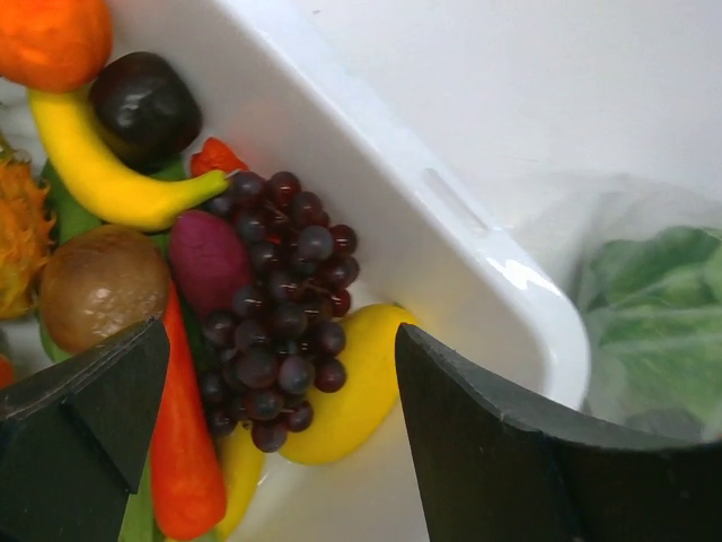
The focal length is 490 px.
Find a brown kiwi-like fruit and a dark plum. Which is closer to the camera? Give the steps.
Brown kiwi-like fruit: pixel (100, 285), depth ~ 24.3 cm
Dark plum: pixel (142, 106), depth ~ 27.0 cm
Comparison: 24.3 < 27.0
Answer: brown kiwi-like fruit
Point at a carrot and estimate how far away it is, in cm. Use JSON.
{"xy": [182, 451], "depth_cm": 26.1}
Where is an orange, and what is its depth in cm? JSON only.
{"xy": [41, 40], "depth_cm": 23.8}
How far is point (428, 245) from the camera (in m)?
0.229
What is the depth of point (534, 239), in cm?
38.0
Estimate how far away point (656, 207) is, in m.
0.401
